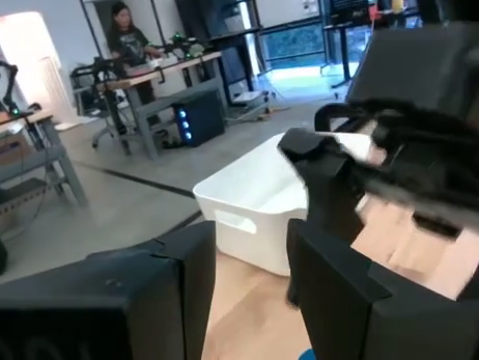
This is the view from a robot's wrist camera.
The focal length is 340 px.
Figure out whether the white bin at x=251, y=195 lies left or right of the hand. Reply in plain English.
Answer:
Right, that's it.
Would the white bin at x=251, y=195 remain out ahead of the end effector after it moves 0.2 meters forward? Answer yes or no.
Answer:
Yes.
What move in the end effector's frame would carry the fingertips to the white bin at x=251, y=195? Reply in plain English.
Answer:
The gripper should go 0.033 meters to the right, 0.126 meters down and 0.330 meters forward.
